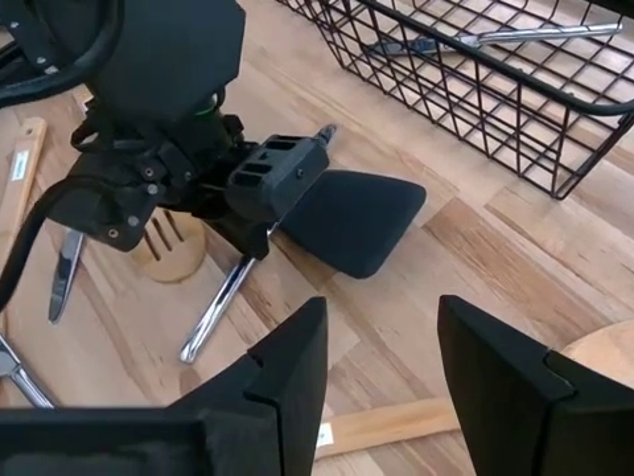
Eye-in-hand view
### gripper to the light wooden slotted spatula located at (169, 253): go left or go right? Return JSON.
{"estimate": "left"}

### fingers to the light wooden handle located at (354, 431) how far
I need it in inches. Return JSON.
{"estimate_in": 7.0}

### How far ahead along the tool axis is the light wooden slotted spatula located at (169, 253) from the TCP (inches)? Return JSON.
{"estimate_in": 8.7}

